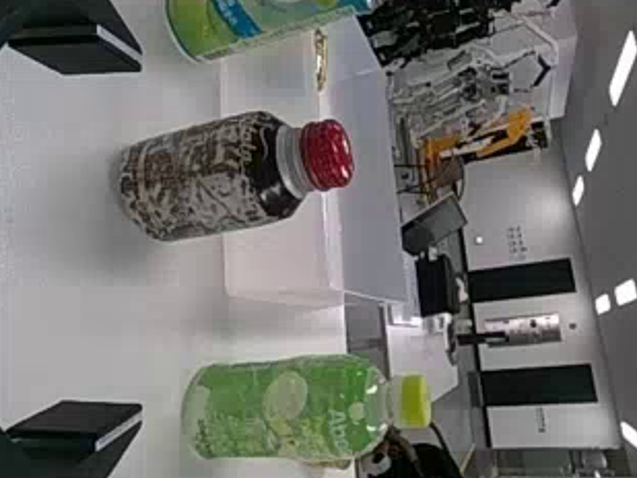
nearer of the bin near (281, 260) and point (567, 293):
bin near (281, 260)
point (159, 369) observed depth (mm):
279
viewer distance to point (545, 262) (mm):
7282
